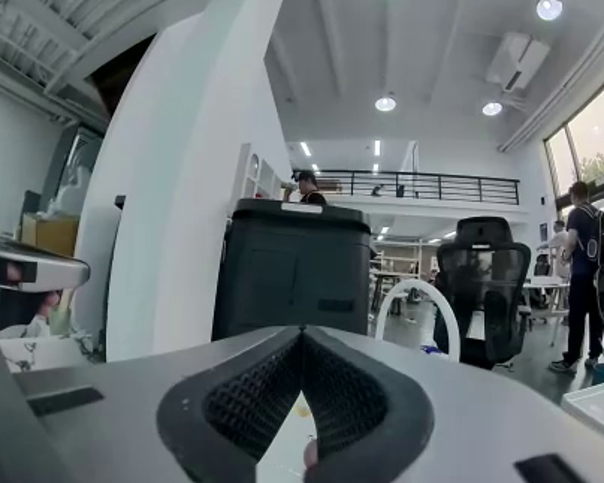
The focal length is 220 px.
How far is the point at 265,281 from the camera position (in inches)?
29.69

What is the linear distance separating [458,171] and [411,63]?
299.2 cm

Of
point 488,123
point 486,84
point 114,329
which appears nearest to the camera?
point 114,329

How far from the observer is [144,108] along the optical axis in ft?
3.678

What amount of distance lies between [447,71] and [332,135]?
3.429 meters

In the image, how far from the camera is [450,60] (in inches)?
137.33

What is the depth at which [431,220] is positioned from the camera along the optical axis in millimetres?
5502

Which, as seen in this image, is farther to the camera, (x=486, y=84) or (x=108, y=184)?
(x=486, y=84)

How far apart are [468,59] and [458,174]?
2.871m

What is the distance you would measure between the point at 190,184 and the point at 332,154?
6557mm

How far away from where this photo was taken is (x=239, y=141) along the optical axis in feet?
2.472

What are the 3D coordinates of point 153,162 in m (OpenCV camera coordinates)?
(-0.411, -0.212, 0.533)

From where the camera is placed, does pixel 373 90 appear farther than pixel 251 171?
Yes

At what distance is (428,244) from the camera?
20.338 ft

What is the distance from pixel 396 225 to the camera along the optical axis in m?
6.168

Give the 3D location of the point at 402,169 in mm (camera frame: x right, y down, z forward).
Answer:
(3121, -2171, 6401)

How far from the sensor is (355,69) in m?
4.571

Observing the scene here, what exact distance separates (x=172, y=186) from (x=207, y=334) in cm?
47.0

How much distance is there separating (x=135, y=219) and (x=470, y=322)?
157.9 cm

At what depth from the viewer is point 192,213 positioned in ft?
1.864

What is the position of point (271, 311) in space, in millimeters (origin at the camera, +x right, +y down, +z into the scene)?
(-102, 236, 742)

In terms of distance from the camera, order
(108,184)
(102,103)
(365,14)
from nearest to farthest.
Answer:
1. (108,184)
2. (102,103)
3. (365,14)
